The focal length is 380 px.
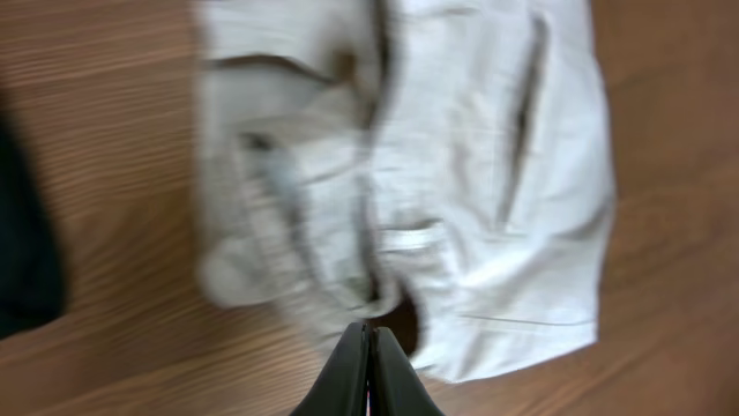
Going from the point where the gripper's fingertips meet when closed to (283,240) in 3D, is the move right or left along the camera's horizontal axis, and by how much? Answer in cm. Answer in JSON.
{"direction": "left", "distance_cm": 6.3}

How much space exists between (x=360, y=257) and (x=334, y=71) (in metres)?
0.147

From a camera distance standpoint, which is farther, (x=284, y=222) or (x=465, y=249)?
(x=465, y=249)

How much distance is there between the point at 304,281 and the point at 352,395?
0.732 ft

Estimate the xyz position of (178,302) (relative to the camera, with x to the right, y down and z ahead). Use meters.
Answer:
(-0.145, 0.070, 0.281)

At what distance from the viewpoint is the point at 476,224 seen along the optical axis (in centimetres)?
30.5

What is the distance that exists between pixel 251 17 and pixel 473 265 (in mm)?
256

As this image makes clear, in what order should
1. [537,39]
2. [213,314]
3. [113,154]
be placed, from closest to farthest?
[113,154], [213,314], [537,39]

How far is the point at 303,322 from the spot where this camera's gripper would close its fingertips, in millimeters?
214

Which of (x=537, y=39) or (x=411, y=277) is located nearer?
(x=411, y=277)

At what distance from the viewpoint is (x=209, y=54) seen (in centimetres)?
27.2

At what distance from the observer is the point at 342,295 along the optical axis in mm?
284

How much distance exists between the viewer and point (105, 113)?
25.9cm

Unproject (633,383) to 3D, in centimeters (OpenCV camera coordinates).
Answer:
(28.2, 18.7, 40.0)

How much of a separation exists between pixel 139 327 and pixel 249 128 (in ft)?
0.552

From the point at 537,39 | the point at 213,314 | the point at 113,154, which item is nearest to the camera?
the point at 113,154

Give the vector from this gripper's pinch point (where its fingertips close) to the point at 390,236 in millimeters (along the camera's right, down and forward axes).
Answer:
(16, -14, 185)

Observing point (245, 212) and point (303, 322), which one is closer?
point (245, 212)

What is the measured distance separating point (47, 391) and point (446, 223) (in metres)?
0.312

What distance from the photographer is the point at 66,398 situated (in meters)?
0.267

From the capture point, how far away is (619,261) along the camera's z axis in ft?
1.252

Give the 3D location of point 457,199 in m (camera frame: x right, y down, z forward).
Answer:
(0.069, -0.008, 0.298)

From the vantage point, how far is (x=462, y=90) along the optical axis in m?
0.293

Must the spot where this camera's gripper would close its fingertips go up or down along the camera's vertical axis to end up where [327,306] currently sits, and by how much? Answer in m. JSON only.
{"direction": "down", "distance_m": 0.040}

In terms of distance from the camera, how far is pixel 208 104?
0.274 m

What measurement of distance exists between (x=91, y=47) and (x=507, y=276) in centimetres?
35.6

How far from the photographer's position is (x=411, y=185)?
0.284 meters
